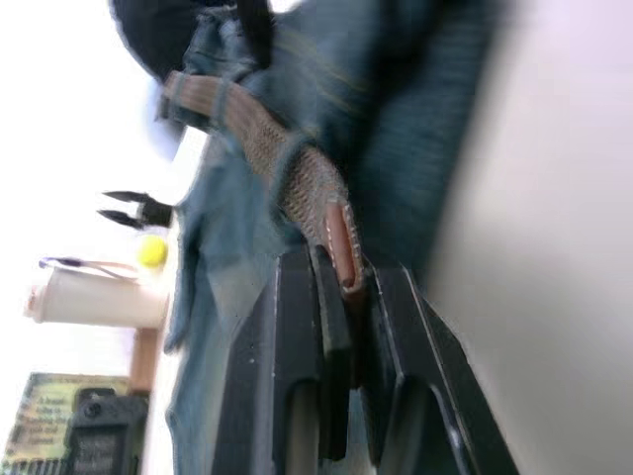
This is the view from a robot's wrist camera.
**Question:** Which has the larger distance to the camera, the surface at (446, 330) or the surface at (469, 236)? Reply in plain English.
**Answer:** It's the surface at (469, 236).

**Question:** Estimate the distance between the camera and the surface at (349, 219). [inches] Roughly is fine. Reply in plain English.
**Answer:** The surface at (349, 219) sits about 4 in away.

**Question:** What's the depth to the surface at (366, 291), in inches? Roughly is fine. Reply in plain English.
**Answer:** Close to 3 in.

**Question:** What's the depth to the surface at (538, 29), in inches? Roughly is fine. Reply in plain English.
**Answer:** The camera is 4 in from the surface at (538, 29).

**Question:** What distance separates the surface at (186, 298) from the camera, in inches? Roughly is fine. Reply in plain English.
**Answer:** About 15 in.

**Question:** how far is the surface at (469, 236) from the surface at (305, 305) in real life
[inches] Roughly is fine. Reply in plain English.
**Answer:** About 3 in.

